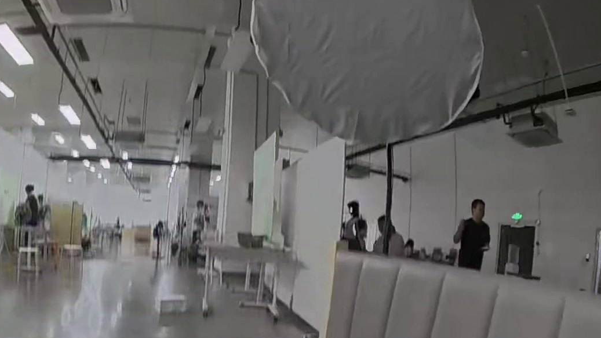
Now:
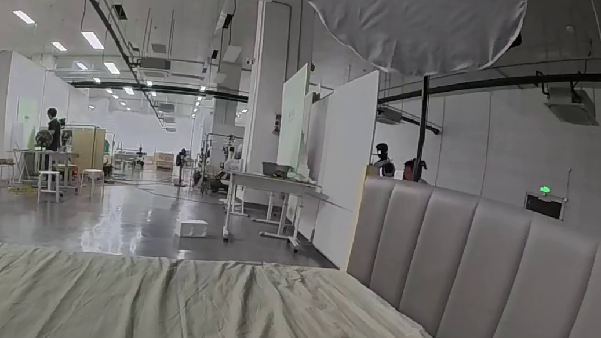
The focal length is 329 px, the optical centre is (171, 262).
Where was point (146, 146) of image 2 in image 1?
[123, 218]
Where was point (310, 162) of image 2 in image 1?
[284, 228]
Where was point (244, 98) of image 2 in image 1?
[217, 167]
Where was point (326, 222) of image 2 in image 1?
[303, 288]
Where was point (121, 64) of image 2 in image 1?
[97, 137]
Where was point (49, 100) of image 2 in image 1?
[28, 174]
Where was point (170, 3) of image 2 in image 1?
[142, 76]
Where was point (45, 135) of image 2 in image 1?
[24, 211]
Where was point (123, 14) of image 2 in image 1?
[98, 88]
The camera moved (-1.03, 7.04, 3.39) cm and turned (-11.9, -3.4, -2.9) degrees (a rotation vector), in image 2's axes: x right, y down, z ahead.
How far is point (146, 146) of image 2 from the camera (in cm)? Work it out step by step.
In image 1: (123, 218)
Lens distortion: small
With the camera's turn undone = (123, 218) rotated by (11.9, 3.4, 2.9) degrees = (145, 144)
Disparity in y = 144 - 146 = -2 px, too small to triangulate
Estimated depth ≈ 693.8 cm
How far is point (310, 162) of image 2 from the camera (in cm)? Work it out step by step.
In image 1: (284, 228)
Lens distortion: too large to triangulate
Estimated depth ≈ 366.3 cm
